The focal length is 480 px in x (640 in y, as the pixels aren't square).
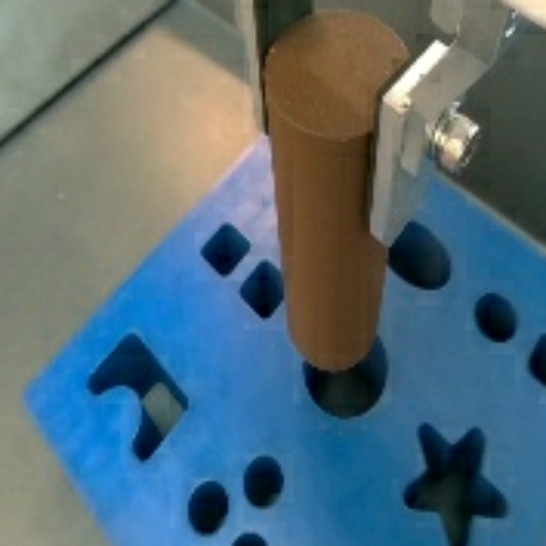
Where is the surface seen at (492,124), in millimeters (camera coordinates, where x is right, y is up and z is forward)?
(141, 72, 297)

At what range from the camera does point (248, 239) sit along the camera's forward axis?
285 mm

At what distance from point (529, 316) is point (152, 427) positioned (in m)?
0.202

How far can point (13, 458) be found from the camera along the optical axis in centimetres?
29.8

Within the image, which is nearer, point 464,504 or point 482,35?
point 482,35

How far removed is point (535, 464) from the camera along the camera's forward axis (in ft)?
0.697

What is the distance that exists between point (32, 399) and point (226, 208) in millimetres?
130

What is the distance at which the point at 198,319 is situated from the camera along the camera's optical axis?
0.873 feet

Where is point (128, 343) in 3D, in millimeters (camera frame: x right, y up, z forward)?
(-79, -29, 270)

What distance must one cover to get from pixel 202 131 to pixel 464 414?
0.267m

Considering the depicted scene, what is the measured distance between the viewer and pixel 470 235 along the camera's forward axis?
10.59 inches

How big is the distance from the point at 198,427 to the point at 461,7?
0.186 m

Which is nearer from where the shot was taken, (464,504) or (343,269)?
(343,269)

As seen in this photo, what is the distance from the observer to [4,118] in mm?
413

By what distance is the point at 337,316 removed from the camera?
16.5 cm

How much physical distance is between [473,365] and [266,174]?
150 millimetres

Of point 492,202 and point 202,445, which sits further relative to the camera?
point 492,202

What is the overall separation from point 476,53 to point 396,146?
24 mm

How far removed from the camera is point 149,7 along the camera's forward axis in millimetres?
464

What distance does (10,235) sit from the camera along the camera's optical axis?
372 mm

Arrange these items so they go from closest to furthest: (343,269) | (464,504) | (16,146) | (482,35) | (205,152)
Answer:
(482,35), (343,269), (464,504), (205,152), (16,146)

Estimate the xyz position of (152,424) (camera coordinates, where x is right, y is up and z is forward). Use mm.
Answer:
(-62, -59, 258)

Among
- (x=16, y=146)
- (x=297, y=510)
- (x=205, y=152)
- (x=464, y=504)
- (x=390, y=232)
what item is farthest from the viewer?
(x=16, y=146)
